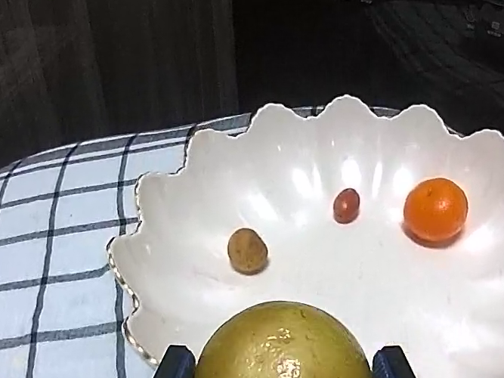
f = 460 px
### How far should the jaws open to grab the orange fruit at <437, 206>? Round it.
about 5 cm

